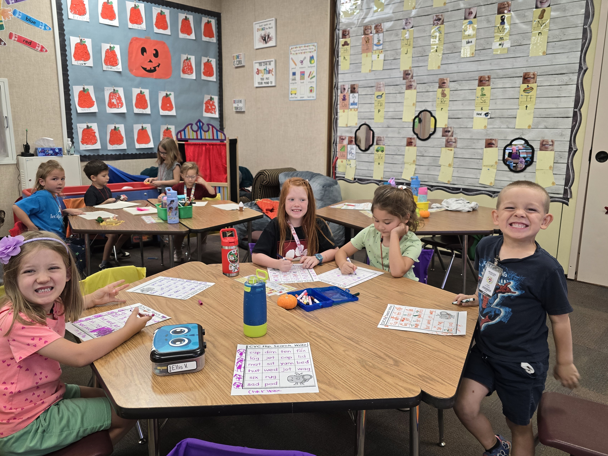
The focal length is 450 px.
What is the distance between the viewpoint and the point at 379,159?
518 cm

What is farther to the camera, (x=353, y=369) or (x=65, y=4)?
(x=65, y=4)

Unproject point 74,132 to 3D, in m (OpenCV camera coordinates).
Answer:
(-2.80, -1.17, 5.45)

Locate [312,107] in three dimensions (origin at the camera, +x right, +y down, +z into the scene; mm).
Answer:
(116, -1543, 5694)

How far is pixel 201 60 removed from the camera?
6.53 metres

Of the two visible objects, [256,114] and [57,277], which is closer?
[57,277]

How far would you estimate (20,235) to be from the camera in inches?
53.4

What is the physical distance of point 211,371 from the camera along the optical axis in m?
1.22

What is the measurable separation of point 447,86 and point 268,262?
329 centimetres

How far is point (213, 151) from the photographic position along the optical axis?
5.38 m

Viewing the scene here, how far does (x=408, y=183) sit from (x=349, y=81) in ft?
4.70

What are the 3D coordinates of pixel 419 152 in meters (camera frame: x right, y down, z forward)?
(1.26, -0.82, 4.83)

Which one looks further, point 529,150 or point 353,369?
point 529,150

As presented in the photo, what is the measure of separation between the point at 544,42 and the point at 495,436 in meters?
3.54

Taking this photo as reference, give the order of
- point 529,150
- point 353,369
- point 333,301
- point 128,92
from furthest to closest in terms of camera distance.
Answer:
point 128,92
point 529,150
point 333,301
point 353,369

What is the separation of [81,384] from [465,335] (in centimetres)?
199

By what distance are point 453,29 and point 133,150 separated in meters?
4.22

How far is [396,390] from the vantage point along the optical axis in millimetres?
1125

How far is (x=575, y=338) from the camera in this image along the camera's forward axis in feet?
9.67

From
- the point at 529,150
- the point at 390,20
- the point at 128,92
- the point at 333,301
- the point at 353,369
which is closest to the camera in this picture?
the point at 353,369

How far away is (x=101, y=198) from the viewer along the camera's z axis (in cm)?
420

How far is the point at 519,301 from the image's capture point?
58.3 inches

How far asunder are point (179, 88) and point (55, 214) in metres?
3.46
